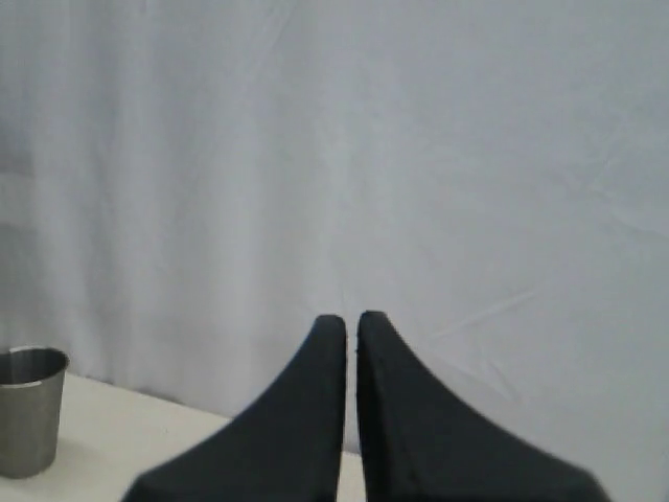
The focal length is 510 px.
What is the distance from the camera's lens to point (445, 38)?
0.588 meters

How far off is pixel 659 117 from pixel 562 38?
13.2 cm

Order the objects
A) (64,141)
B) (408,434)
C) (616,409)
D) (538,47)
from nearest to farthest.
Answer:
(408,434) → (538,47) → (616,409) → (64,141)

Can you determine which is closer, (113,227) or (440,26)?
(440,26)

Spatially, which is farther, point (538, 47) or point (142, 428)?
point (142, 428)

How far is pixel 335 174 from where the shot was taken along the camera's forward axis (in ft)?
2.143

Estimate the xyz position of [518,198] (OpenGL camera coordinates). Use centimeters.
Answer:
(21.9, 3.7, -60.9)

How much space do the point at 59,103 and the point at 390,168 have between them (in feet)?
1.594

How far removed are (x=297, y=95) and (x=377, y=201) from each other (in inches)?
6.54

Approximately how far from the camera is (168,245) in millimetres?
738

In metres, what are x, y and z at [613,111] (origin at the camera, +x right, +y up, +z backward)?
(0.303, 0.128, -0.562)

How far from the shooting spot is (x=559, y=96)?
57.2 cm

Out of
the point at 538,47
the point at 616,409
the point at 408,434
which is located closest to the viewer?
the point at 408,434

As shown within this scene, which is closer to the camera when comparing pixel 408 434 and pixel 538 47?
pixel 408 434

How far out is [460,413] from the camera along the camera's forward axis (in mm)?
74

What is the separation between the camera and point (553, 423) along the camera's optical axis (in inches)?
26.09

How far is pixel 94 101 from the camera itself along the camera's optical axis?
724 millimetres

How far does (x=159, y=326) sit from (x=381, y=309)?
33.7 cm

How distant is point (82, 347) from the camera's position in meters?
0.819

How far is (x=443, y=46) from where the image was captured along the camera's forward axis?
1.936ft

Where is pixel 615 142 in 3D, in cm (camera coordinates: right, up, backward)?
(30.9, 9.5, -57.0)

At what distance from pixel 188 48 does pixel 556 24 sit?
0.441 meters

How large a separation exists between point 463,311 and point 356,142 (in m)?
0.253
